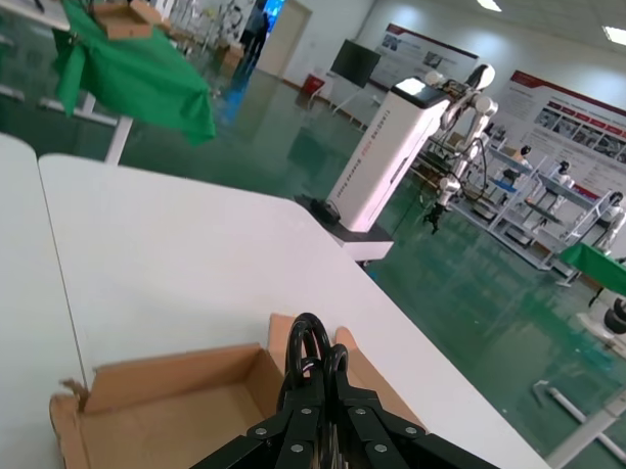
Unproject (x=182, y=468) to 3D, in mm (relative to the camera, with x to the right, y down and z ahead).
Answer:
(-109, 196, 331)

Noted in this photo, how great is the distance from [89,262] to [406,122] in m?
1.821

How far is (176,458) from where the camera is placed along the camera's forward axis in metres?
0.336

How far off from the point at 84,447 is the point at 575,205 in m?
4.511

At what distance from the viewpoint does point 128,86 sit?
1.604 meters

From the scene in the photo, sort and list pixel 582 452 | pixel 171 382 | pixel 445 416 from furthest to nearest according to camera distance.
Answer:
1. pixel 582 452
2. pixel 445 416
3. pixel 171 382

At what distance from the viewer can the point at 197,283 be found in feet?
1.831

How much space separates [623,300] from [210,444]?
1.490m

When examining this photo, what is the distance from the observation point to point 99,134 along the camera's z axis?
254.3cm

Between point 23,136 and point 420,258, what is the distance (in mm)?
2631

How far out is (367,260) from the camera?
228.1 centimetres

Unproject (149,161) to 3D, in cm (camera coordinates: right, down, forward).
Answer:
(-100.0, -44.5, 247.0)

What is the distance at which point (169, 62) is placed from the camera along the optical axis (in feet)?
5.713

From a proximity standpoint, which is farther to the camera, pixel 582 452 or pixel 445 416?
pixel 582 452

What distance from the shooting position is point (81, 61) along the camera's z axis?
4.846 ft

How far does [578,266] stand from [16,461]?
3916 millimetres

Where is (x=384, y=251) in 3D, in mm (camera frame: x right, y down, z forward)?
(415, 102, 2336)

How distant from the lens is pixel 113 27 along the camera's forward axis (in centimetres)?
158.1

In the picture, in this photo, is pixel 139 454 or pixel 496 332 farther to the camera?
pixel 496 332

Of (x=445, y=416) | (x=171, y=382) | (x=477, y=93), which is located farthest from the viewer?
(x=477, y=93)

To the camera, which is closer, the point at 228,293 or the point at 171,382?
the point at 171,382

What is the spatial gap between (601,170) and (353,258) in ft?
10.305

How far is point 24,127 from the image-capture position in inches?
85.88
